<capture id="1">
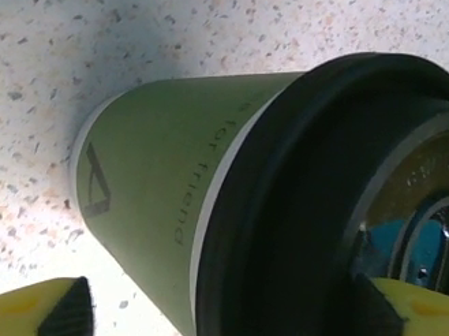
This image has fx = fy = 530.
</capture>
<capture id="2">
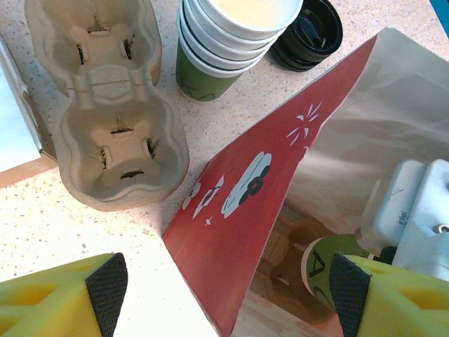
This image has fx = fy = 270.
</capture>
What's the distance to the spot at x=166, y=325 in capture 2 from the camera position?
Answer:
29.5 cm
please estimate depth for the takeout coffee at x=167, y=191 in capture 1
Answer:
11.5 cm
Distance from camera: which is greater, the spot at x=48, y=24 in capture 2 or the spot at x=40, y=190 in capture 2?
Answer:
the spot at x=40, y=190 in capture 2
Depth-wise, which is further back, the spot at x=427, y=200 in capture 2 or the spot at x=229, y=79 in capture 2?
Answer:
the spot at x=229, y=79 in capture 2
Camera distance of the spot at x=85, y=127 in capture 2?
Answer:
24.6 cm
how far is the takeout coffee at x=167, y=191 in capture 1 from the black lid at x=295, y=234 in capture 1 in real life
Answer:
3.4 cm
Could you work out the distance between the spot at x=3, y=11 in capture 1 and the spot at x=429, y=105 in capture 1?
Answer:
13.0 cm
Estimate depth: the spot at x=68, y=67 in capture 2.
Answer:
24.1 cm
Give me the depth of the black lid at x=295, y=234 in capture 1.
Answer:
9.2 cm
